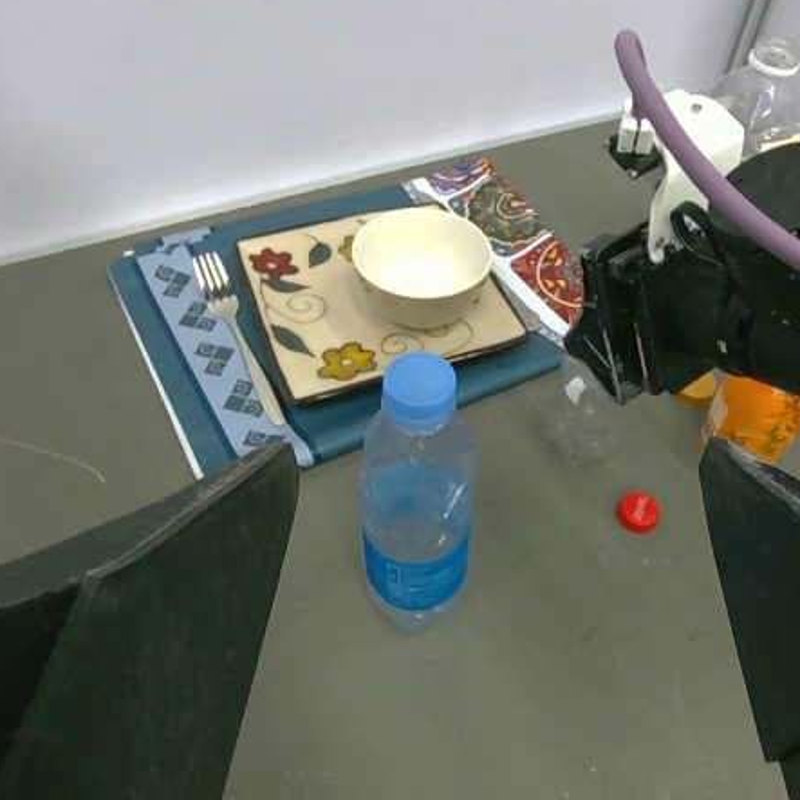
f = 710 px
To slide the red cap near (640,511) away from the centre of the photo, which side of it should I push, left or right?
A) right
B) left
B)
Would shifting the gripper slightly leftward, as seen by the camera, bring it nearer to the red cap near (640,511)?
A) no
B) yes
A)
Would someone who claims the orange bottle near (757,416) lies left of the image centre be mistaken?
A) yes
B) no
A)
